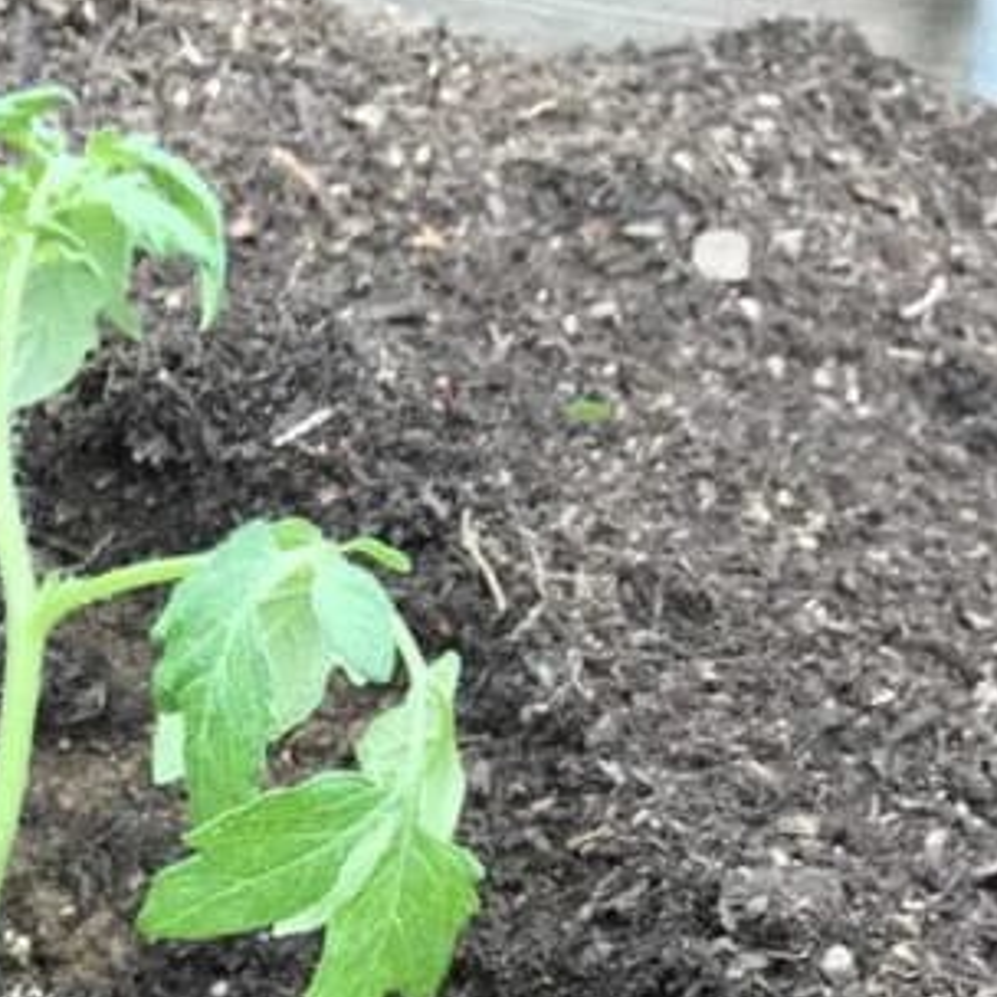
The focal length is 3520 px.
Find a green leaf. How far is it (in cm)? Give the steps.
Pixel: (329, 890)
Opposite edges: (159, 874), (464, 923)
Size in the image = sqrt((464 - 159)**2 + (923 - 874)**2) = 309 px
Physical size ~ 3.7 cm
Depth = focal length * physical size / size in the image = 3520 * 3.7 / 309 = 42.1 cm
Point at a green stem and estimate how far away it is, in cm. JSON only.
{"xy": [14, 647], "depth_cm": 47.0}
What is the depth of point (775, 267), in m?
0.630
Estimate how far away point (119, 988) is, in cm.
53.2
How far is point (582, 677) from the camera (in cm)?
54.7
